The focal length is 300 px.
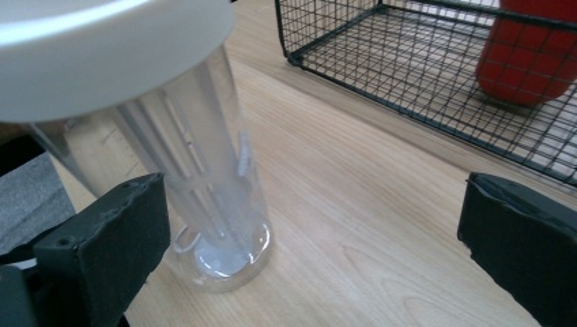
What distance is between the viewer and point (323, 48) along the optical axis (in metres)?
0.381

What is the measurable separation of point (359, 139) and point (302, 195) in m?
0.077

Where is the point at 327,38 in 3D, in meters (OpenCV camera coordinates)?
(0.053, -0.166, 0.394)

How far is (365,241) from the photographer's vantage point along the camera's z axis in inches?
7.76

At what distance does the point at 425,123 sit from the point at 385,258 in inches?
5.25

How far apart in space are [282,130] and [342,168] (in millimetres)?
73

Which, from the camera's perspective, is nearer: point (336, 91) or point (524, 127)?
point (524, 127)

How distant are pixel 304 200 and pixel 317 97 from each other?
132 millimetres

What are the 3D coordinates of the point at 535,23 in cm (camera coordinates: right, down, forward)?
(14.2, -8.0, 16.8)

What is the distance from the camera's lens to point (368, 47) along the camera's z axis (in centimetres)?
37.1

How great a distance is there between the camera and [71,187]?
26.4 centimetres

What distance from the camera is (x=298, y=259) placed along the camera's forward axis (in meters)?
0.194

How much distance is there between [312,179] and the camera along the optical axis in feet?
0.782

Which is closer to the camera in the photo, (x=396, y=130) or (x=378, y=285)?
(x=378, y=285)

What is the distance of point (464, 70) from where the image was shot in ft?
1.018

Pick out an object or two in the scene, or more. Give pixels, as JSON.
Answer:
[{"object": "tall cup", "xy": [206, 198]}]

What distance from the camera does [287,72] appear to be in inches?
13.85

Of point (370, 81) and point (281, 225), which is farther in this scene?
point (370, 81)
